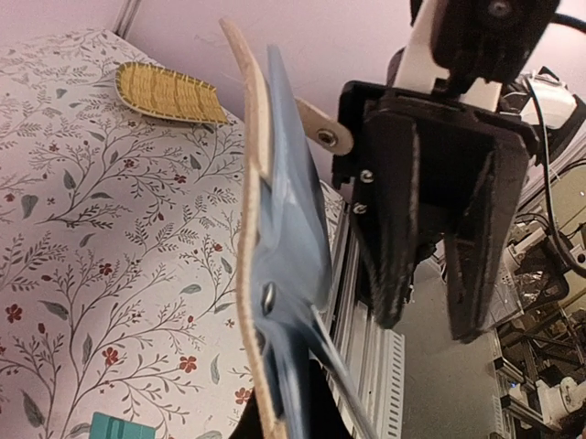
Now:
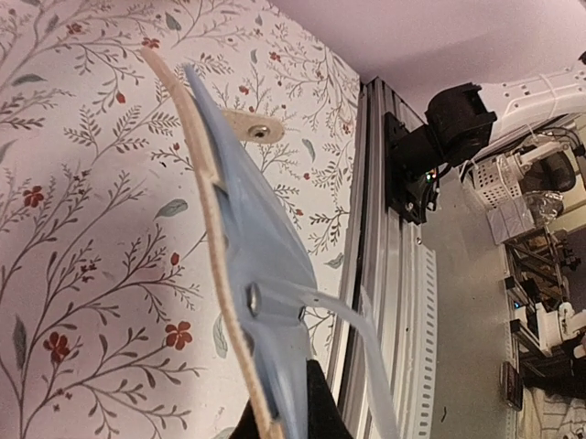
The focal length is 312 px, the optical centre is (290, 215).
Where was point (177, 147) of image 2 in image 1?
[196, 252]
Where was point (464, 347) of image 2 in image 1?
[437, 416]
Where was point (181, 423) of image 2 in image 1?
[181, 419]
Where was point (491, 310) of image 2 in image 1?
[473, 387]
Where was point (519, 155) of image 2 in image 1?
[513, 246]
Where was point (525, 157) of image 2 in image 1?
[518, 247]
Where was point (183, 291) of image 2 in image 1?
[194, 338]
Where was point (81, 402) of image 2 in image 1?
[118, 391]
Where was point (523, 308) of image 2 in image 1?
[517, 385]
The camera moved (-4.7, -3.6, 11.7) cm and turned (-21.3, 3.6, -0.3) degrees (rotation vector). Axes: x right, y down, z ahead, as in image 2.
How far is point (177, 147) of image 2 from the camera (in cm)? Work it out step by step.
Same point in image 1: (196, 252)
Lens distortion: too large to triangulate
Depth ≈ 22.1 cm
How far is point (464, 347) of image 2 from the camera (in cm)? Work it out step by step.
Same point in image 1: (437, 416)
Lens distortion: too large to triangulate
Depth ≈ 37.5 cm
